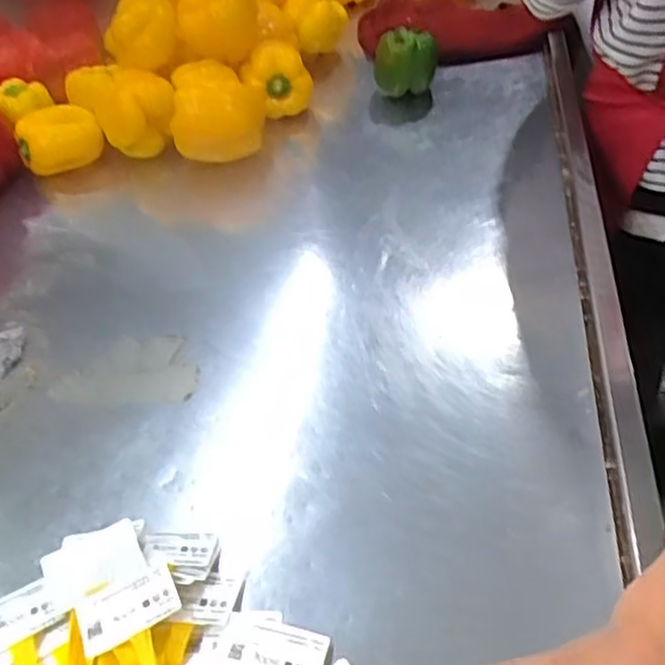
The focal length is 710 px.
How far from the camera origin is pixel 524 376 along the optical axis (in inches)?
21.70

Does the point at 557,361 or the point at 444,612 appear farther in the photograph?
the point at 557,361

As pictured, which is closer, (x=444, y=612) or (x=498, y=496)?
(x=444, y=612)

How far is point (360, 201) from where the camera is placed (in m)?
0.76

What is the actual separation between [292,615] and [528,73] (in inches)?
28.33

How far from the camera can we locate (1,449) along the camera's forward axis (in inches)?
22.02

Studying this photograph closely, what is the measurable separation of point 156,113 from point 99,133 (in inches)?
2.93

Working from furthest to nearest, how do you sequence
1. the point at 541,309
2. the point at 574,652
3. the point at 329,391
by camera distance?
the point at 541,309, the point at 329,391, the point at 574,652

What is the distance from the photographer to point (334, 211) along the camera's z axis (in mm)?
753

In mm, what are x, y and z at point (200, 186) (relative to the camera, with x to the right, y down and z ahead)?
(-166, -183, 887)

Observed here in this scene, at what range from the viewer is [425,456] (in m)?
0.53

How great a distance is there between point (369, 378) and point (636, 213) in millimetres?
420

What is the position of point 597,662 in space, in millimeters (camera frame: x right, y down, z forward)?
(112, 140, 298)

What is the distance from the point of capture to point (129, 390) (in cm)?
59.1

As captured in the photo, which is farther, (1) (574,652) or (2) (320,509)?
(2) (320,509)

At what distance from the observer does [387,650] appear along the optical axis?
0.42 m

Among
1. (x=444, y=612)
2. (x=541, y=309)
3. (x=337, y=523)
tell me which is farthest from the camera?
(x=541, y=309)

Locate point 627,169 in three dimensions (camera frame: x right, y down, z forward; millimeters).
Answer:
(317, -175, 758)

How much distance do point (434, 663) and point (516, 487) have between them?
13.8 centimetres

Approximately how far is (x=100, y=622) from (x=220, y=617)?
0.236 ft

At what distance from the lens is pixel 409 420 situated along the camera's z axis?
1.807 feet

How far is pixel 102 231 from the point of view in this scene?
29.89 inches

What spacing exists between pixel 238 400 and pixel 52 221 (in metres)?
0.36
